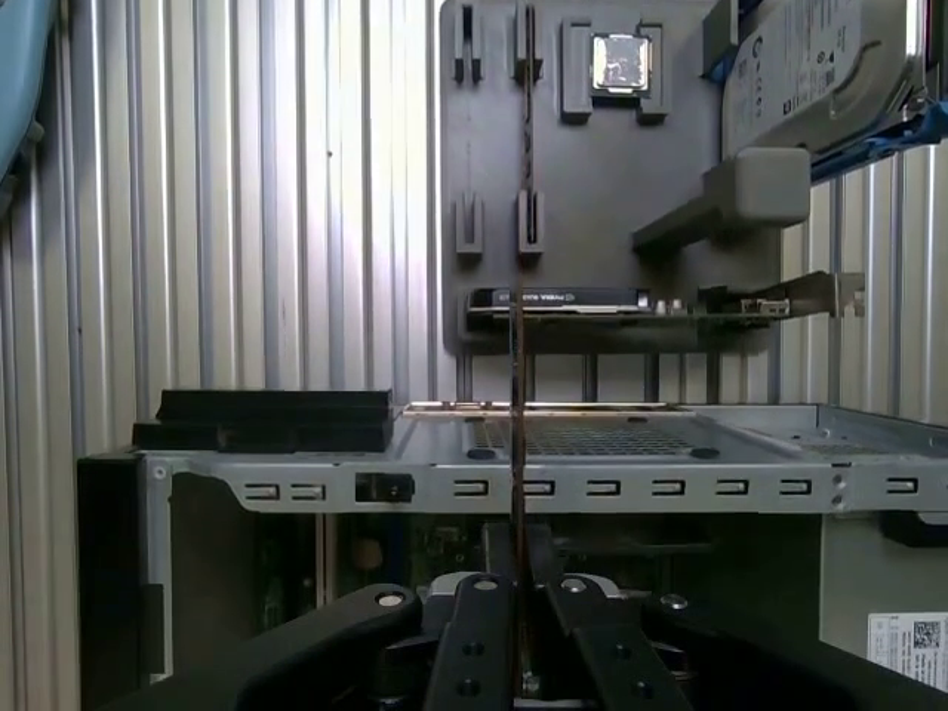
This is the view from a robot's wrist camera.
the processor chip span across	1.3 in
more distant of the processor chip / the silver hard drive	The processor chip
